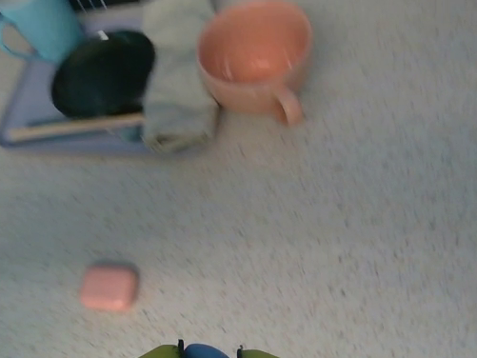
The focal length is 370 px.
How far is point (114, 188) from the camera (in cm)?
43.7
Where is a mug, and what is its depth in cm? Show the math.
Location: (256, 45)
Edge pixels: (197, 51), (308, 65)
Size in the image = √((308 - 197)² + (65 - 51)²) = 112 px
Actual size ≈ 11.5 cm
Depth = focal length × actual size / size in the image = 370 × 11.5 / 112 = 38.0 cm
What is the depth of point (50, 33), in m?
0.487
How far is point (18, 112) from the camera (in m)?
0.517
